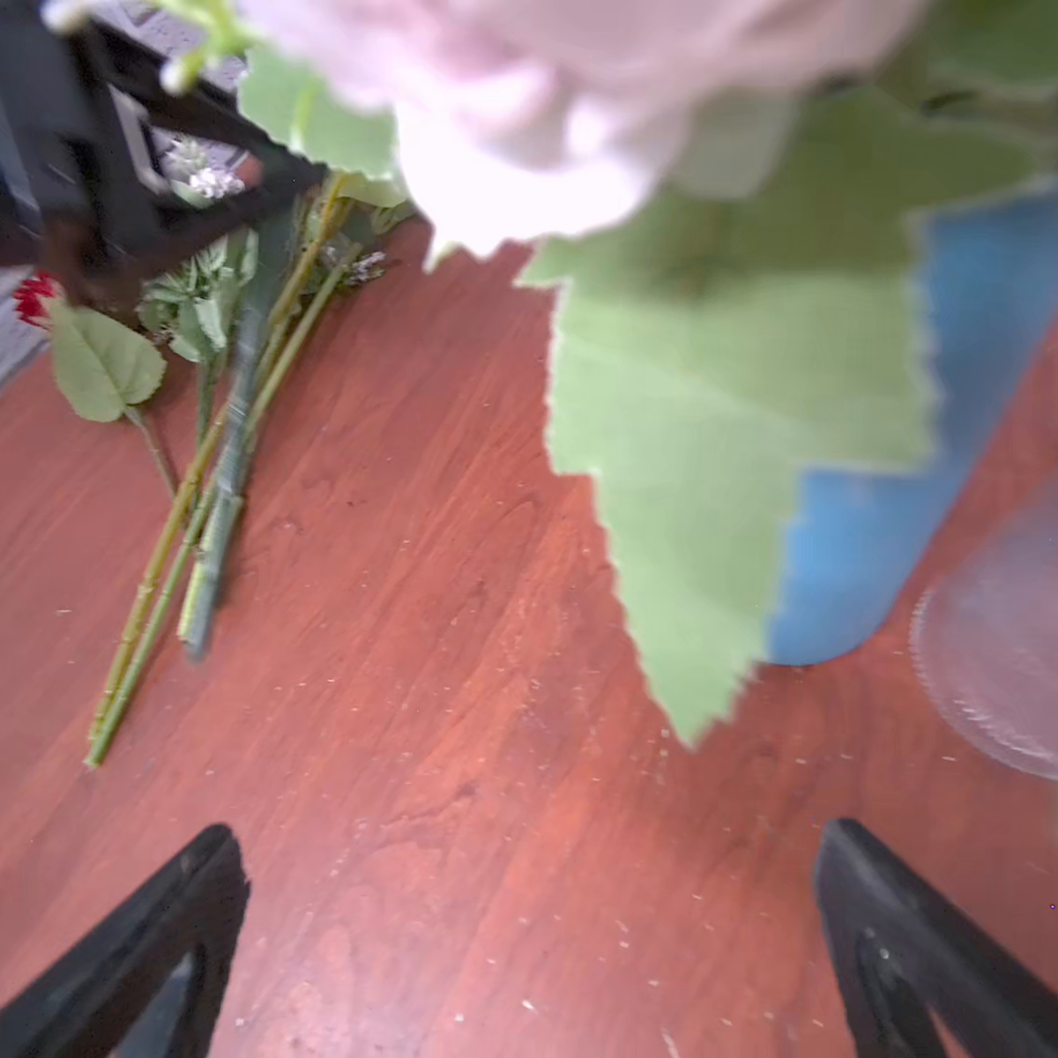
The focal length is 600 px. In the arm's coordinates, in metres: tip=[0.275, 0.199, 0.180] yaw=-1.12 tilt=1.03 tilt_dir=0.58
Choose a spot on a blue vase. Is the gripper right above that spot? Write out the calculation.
Blue vase: pixel (1011, 306)
Going straight down, the gripper lands at: (617, 886)
Error right in the image ≈ 0.103 m
Error up in the image ≈ 0.088 m
Image right, in the arm's axes = (cos(yaw), sin(yaw)) = (cos(-1.12), sin(-1.12)) = (0.436, -0.900)
Image up, in the arm's axes = (-sin(yaw), cos(yaw)) = (0.900, 0.436)
Move = error right * image right + error up * image up = 0.103 * (0.436, -0.900) + 0.088 * (0.900, 0.436) = (0.124, -0.054) m
Target = tip + move = (0.275, 0.199) + (0.124, -0.054) = (0.399, 0.145) m
Distance to move = sqrt(0.124^2 + (-0.054)^2) = 0.135 m
Lined up (within 0.02 m)? 0.135 >= 0.02, so no
